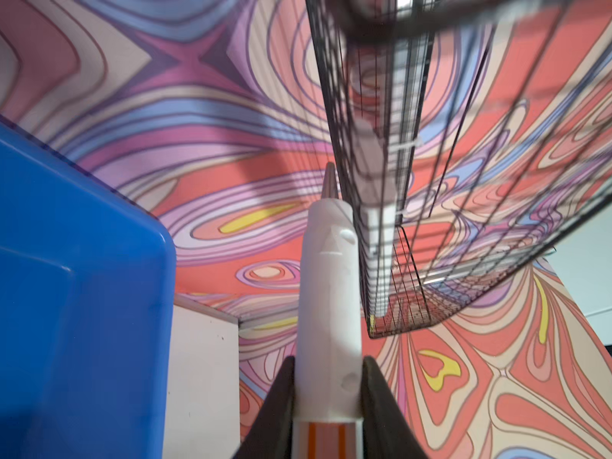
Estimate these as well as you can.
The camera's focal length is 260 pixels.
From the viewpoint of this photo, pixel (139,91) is 0.230 m away.
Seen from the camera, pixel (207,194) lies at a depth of 0.351 m.
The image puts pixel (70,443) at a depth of 0.285 m.
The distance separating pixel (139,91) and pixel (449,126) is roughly 0.338 m.
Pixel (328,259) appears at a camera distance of 0.090 m.
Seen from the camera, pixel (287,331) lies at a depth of 0.796 m.
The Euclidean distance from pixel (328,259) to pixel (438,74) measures 0.265 m.
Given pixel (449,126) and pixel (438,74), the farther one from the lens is pixel (449,126).
